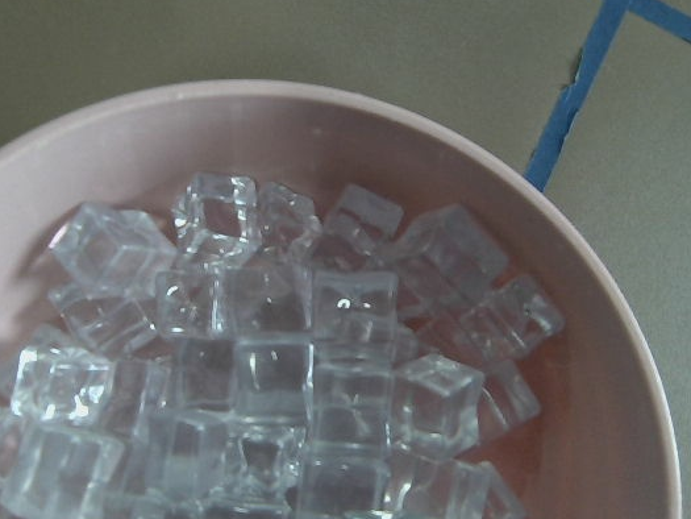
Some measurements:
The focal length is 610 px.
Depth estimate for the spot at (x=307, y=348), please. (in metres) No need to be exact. 0.18 meters
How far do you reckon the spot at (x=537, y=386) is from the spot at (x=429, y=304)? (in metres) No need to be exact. 0.04 meters
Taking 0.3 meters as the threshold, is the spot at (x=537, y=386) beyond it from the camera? Nope
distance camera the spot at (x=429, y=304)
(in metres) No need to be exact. 0.18 meters
